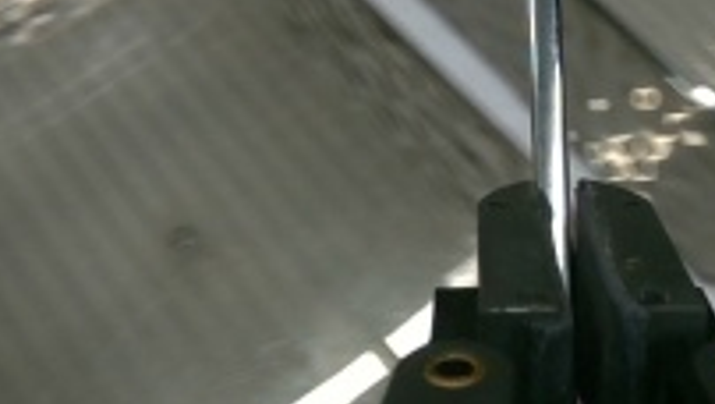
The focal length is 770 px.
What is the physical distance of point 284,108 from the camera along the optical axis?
0.927 feet

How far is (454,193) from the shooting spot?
25.8cm

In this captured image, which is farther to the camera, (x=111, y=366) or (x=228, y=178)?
(x=228, y=178)

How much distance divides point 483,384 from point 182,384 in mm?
194

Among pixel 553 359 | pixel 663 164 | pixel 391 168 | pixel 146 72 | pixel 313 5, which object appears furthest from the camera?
pixel 146 72

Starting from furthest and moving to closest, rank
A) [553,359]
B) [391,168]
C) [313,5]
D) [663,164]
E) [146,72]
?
[146,72] → [391,168] → [313,5] → [663,164] → [553,359]

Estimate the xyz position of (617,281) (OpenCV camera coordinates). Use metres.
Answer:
(0.027, 0.008, 0.077)

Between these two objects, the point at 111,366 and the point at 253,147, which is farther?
the point at 253,147

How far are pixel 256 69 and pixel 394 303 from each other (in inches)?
4.07

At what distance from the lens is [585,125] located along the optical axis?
0.789 feet

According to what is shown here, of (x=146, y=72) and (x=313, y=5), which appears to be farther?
(x=146, y=72)

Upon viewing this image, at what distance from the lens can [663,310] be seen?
7.1 cm

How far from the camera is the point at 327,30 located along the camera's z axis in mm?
248

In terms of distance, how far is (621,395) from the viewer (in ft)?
0.246

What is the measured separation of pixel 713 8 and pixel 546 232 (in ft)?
0.768

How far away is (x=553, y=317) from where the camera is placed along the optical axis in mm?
74

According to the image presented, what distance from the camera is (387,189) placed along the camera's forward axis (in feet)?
0.864

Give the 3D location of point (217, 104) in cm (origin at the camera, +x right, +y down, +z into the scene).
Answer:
(-4.8, -3.5, 28.7)

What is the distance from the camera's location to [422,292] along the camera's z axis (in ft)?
0.811

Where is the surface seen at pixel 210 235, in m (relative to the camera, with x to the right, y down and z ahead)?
(-0.047, 0.011, 0.266)

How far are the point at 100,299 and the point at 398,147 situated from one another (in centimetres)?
10.7

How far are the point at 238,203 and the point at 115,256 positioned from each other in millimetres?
42

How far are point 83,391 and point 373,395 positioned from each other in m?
0.088
